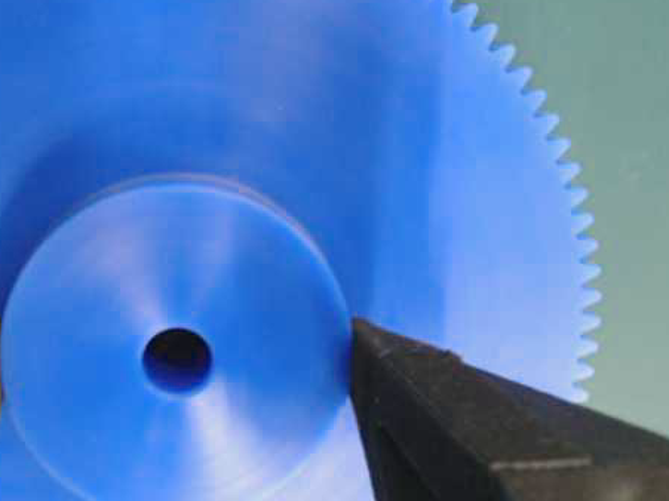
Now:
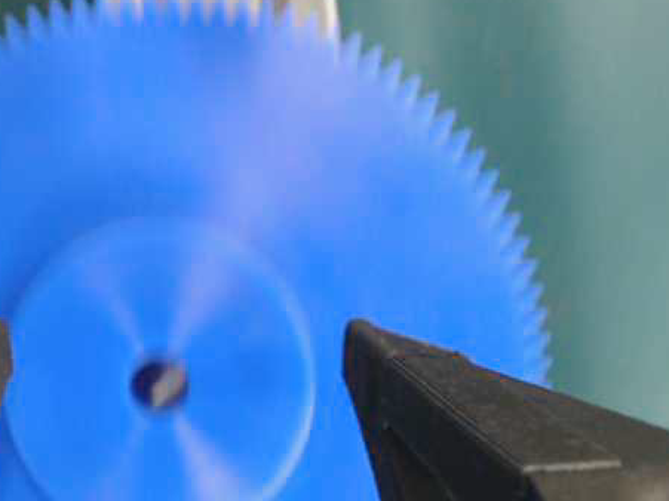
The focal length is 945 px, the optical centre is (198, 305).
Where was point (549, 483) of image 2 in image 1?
on the gripper
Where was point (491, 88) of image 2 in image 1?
out of view
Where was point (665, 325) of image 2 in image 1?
out of view
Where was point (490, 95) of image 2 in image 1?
out of view
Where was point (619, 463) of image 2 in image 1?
on the gripper
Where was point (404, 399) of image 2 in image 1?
on the gripper
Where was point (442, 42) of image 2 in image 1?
out of view
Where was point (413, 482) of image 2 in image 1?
on the gripper
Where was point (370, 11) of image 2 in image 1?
out of view
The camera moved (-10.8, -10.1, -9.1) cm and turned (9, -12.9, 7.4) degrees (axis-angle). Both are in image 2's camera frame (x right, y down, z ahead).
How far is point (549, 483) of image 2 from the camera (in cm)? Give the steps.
Match in image 1: it moves with the camera, so can't triangulate
Depth: about 8.3 cm
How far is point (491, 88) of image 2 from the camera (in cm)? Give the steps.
Match in image 1: out of view, so can't triangulate
Depth: about 25.9 cm
